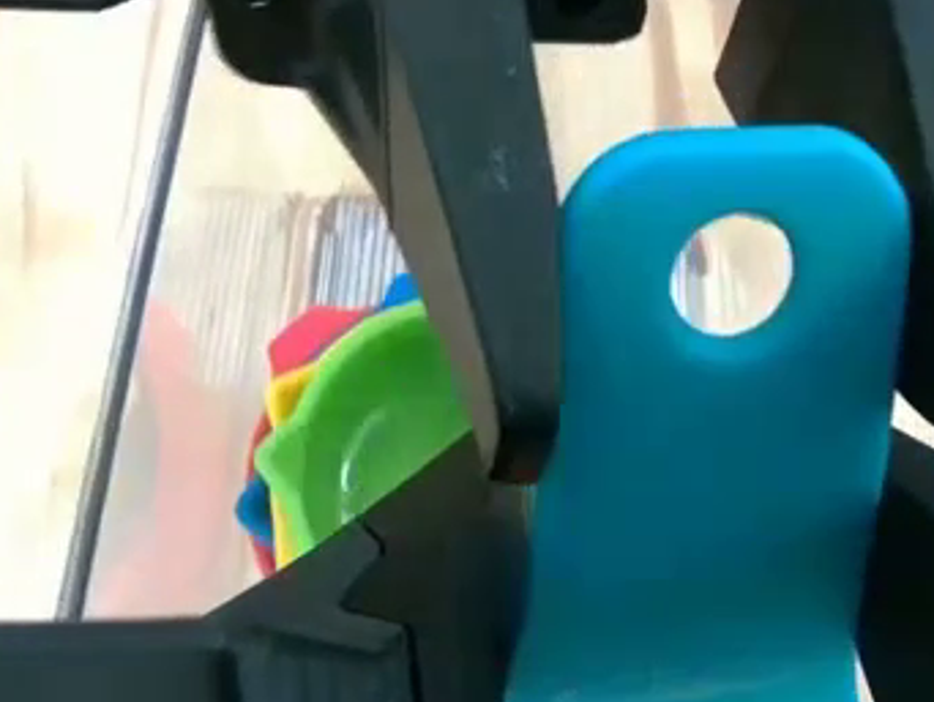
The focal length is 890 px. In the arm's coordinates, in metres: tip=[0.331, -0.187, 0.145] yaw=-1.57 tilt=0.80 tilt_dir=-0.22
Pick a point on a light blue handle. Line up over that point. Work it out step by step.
Light blue handle: pixel (681, 676)
Going straight down, the gripper lands at: (672, 447)
Gap right in the picture ≈ -0.004 m
Gap up in the picture ≈ -0.027 m
Picture right, in the arm's axes = (cos(yaw), sin(yaw)) = (cos(-1.57), sin(-1.57)) = (0.001, -1.000)
Picture up, in the arm's axes = (-sin(yaw), cos(yaw)) = (1.000, 0.001)
Move = gap right × picture right + gap up × picture up = -0.004 × (0.001, -1.000) + (-0.027) × (1.000, 0.001) = (-0.027, 0.004) m
Goal = tip + move = (0.331, -0.187) + (-0.027, 0.004) = (0.304, -0.183) m
Distance to move = √((-0.027)² + 0.004²) = 0.027 m
Lined up before the move (within 0.02 m)? 0.027 ≥ 0.02, so no
